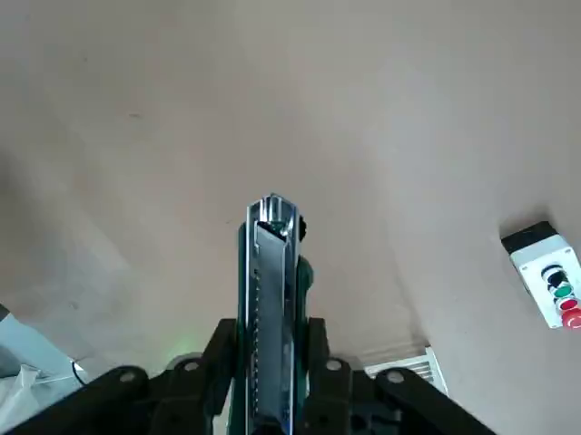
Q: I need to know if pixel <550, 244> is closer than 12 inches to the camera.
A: Nope.
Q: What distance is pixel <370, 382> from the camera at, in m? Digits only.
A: 0.11
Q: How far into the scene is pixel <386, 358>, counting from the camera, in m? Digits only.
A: 0.75
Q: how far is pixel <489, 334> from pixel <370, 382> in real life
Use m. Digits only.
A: 0.71
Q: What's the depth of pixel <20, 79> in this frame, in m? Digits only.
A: 0.46
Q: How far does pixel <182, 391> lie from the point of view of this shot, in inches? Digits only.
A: 4
